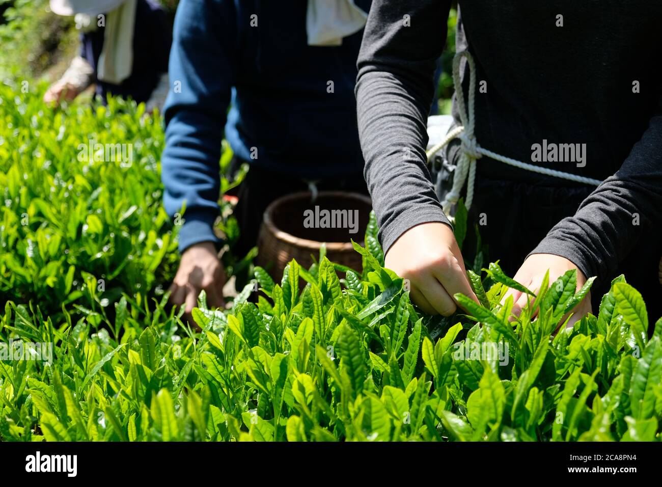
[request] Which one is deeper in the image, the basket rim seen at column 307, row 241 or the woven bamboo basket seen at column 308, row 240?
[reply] the woven bamboo basket
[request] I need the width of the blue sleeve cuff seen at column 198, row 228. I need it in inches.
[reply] 3.5 inches wide.
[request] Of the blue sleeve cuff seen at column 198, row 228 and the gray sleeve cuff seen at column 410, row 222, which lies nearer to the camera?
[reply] The nearer one is the gray sleeve cuff.
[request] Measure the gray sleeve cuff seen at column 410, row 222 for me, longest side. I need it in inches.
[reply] My estimate is 3.6 inches.
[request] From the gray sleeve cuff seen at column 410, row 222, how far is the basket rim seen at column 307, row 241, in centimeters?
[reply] That's roughly 60.2 centimeters.
